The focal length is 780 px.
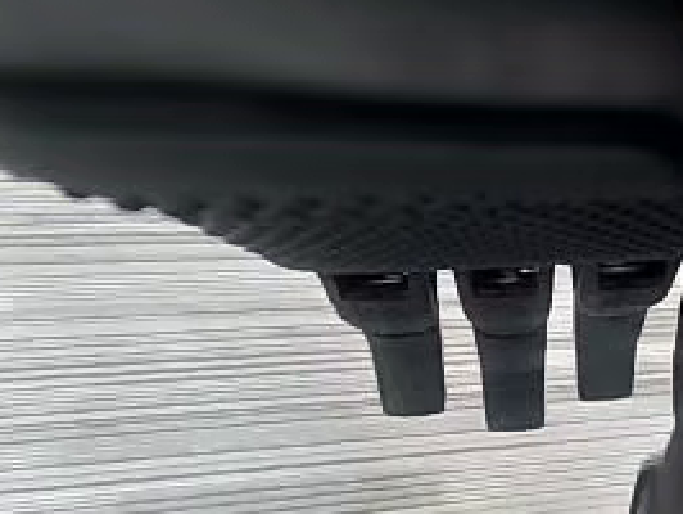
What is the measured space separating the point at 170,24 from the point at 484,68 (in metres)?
0.021

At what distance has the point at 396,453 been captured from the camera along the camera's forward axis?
0.564 meters

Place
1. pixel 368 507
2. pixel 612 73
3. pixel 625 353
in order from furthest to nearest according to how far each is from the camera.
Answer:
pixel 368 507
pixel 625 353
pixel 612 73

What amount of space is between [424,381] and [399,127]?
11.5 centimetres

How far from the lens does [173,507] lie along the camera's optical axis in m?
0.557

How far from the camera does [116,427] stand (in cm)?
58.3

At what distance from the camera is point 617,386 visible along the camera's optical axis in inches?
6.39

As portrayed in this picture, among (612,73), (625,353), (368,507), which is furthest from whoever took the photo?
(368,507)

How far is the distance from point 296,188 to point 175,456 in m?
0.531

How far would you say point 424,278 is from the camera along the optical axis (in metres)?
0.126

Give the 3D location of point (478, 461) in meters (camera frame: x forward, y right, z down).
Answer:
(0.558, 0.098, 0.150)

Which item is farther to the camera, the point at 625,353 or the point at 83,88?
the point at 625,353

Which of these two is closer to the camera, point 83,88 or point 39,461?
point 83,88

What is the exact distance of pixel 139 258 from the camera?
63.9cm

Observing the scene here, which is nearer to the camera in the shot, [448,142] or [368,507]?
[448,142]

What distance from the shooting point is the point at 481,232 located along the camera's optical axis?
0.082m

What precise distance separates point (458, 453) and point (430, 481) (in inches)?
1.15

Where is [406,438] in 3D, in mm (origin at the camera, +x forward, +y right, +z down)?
(569, 47, 133)

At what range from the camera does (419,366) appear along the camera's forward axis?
164 millimetres

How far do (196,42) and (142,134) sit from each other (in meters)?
0.011

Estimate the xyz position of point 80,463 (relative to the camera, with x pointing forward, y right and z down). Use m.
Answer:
(0.574, -0.169, 0.141)

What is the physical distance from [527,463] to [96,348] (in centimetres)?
31.8

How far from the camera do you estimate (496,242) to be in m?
0.086
